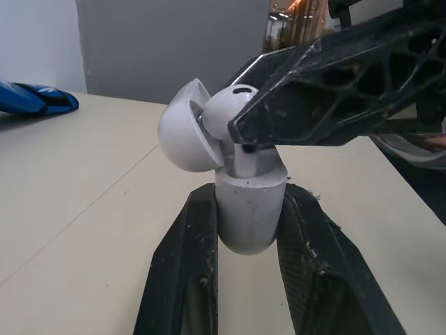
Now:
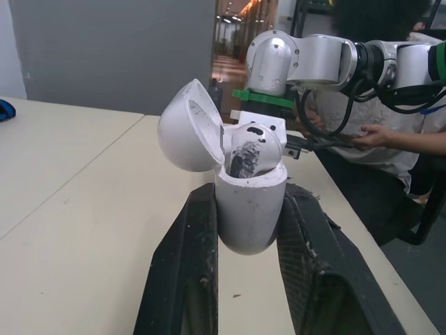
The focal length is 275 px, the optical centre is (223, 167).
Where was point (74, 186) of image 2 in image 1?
[134, 176]
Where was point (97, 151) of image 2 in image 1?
[153, 143]
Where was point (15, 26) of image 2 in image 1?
[80, 26]
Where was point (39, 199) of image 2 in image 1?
[102, 186]
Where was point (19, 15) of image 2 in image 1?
[84, 15]
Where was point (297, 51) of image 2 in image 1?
moved
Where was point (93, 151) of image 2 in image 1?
[149, 142]
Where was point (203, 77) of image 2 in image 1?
hidden
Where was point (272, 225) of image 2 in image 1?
on the gripper
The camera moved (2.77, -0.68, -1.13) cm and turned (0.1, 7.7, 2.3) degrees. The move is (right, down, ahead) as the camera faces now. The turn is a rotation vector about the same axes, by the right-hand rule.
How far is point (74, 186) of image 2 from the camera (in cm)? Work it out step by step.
Match in image 1: (134, 176)
Lens distortion: small
With the camera's turn undone = (134, 176) rotated by (-0.1, -7.7, -2.3) degrees = (92, 182)
Disparity in x = 92 - 74 = 18 px
Pixels from centre = 92 - 223 = -131 px
Depth = (focal length · move right - pixels from centre · move ahead) / disparity = (275 · 2.77 - (-131) · (-1.13)) / 18 = (761.75 - 148.03) / 18 = 613.72 / 18 = 34.1 cm
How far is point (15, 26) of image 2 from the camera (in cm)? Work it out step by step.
Match in image 1: (80, 26)
Lens distortion: small
With the camera's turn undone = (80, 26) rotated by (-0.1, -7.7, -2.3) degrees = (23, 22)
Disparity in x = 23 - 15 = 8 px, too small to triangulate
Depth ≈ 69.2 cm
